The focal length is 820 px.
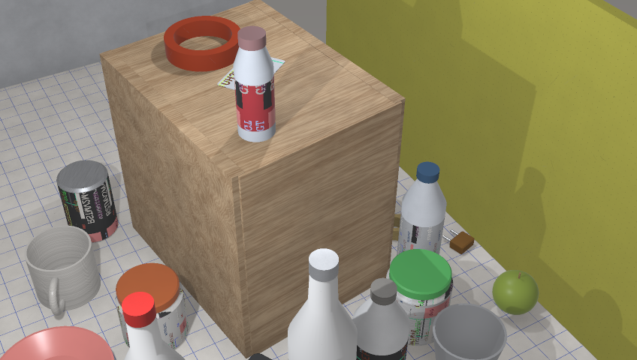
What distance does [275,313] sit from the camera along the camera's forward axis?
42.12 inches

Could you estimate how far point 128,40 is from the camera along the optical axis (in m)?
1.650

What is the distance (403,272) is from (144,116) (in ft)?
1.267

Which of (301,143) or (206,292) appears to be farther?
(206,292)

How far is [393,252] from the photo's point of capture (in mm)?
1243

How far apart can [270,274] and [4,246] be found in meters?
0.477

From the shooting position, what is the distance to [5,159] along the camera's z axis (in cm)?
140.6

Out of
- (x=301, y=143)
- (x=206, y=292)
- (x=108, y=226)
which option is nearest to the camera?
(x=301, y=143)

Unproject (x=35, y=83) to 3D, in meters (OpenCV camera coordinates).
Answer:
(-0.546, -0.186, 1.583)

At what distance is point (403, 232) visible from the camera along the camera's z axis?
3.752 ft

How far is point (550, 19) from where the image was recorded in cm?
125.4

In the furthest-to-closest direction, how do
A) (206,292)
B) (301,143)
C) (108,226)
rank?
1. (108,226)
2. (206,292)
3. (301,143)

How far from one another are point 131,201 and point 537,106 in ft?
2.192

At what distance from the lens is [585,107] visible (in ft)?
4.101

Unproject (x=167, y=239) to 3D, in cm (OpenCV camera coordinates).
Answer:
(-21.4, 8.5, 116.2)

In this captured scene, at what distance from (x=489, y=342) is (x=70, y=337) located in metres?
0.553

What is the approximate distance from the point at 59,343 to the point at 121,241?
209 millimetres

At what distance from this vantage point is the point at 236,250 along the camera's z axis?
958mm

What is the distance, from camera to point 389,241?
45.34 inches

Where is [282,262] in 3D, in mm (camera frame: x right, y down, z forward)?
(-44, 103, 1020)

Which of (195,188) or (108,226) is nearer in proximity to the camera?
(195,188)

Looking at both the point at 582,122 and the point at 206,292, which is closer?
the point at 206,292

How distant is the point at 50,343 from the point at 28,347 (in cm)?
2.8
